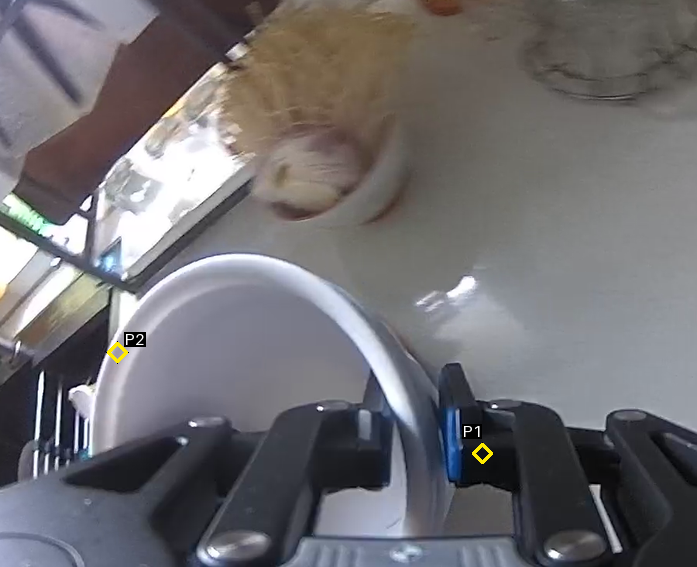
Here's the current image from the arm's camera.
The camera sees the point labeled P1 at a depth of ninety-three millimetres.
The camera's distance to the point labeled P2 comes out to one hundred sixty-three millimetres.
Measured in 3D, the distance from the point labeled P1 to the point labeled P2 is one hundred sixteen millimetres.
